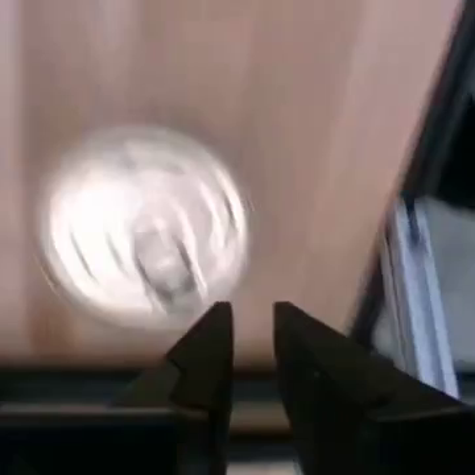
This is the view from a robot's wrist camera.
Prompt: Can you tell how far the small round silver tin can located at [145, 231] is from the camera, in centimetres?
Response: 22 cm

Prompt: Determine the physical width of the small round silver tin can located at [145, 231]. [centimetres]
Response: 11 cm

